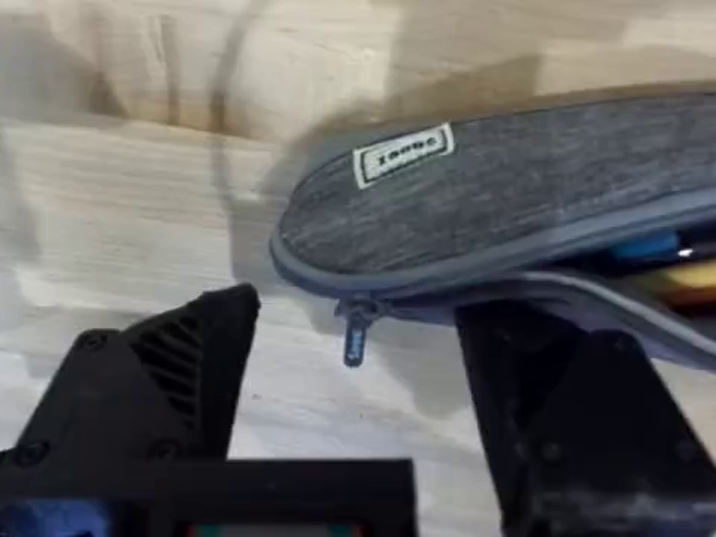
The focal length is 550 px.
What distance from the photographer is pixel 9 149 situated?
0.257m

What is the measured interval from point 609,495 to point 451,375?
178 millimetres

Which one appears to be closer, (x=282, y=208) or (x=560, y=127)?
(x=560, y=127)

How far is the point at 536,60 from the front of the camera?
0.220 metres

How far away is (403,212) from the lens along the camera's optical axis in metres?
0.175

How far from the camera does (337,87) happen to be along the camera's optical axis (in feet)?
0.760

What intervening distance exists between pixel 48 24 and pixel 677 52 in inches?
10.30

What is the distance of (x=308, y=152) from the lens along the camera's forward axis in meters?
0.243

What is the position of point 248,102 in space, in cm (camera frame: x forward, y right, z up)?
(23.8, -4.8, 7.3)

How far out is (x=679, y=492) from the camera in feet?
0.334

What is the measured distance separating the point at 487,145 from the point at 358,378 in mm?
151

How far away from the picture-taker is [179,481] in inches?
3.91

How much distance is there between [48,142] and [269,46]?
116 millimetres

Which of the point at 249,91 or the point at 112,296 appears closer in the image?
the point at 249,91

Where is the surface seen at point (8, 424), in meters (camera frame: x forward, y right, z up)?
(0.325, -0.209, -0.093)

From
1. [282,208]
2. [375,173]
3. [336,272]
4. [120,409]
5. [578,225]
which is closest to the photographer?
[120,409]

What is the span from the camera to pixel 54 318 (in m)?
0.292

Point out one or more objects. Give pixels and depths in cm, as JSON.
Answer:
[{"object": "bag", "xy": [542, 194], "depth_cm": 15.6}, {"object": "small white label", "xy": [402, 154], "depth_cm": 19.6}]
